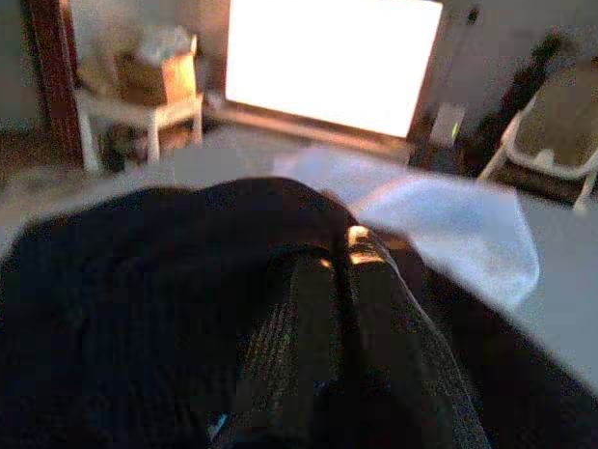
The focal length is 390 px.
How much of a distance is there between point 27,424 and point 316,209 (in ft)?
0.281

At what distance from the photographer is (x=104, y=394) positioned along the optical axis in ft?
0.281

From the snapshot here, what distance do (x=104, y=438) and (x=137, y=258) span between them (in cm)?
4.1

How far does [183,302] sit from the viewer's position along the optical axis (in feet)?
0.273

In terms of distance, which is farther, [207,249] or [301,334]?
[207,249]

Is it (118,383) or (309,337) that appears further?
(118,383)

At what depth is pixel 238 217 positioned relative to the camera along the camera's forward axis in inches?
3.57

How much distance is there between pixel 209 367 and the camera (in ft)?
0.280

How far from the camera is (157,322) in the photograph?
83 millimetres

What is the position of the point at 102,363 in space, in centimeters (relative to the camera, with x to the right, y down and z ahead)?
(-4.3, 3.0, 8.5)

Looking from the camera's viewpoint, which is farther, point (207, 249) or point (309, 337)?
point (207, 249)

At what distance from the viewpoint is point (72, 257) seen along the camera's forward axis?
88 millimetres

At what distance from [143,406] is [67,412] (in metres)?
0.020

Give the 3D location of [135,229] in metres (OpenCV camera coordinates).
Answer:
(-0.037, 0.001, 0.087)

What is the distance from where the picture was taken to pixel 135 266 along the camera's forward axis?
8.3 centimetres

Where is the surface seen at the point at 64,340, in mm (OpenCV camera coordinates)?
(-54, 26, 89)

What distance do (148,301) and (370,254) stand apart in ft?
0.157

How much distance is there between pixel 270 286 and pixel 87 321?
43mm

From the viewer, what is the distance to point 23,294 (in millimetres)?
96

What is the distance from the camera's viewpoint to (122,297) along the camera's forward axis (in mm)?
83
